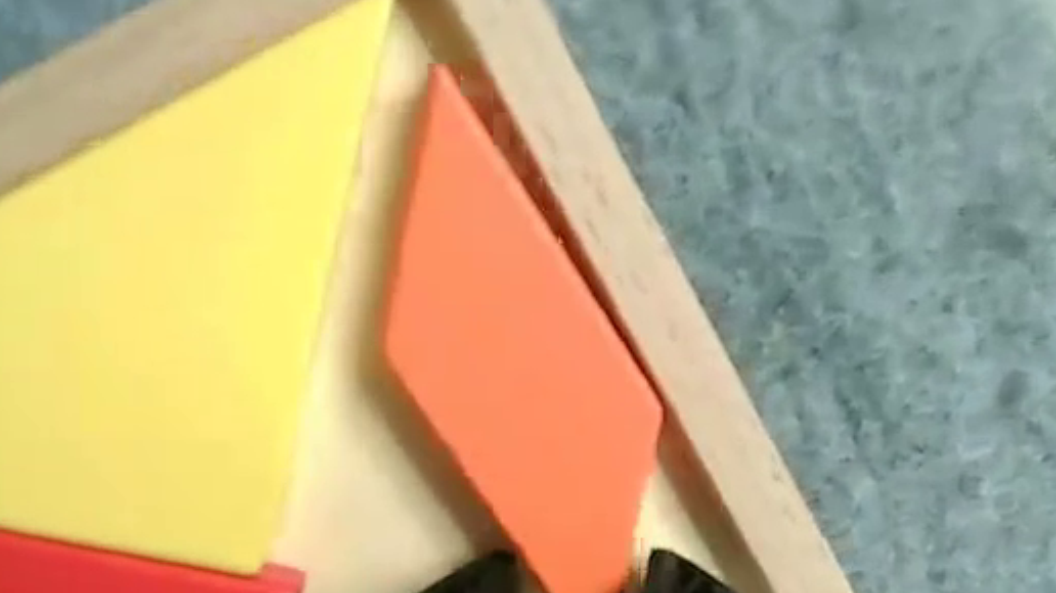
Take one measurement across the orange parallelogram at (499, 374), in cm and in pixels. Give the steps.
Physical size: about 2.5 cm
Opposite edges: (427, 421), (602, 307)
Size in pixels = sqrt((602 - 427)^2 + (421 - 307)^2) = 209 px
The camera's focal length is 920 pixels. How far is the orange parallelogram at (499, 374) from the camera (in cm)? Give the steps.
Depth = focal length * physical size / size in pixels = 920 * 2.5 / 209 = 11.0 cm
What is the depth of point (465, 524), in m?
0.121
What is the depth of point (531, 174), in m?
0.112
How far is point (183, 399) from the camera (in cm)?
10.4
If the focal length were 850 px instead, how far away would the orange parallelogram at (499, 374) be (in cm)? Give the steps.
Depth = focal length * physical size / size in pixels = 850 * 2.5 / 209 = 10.2 cm
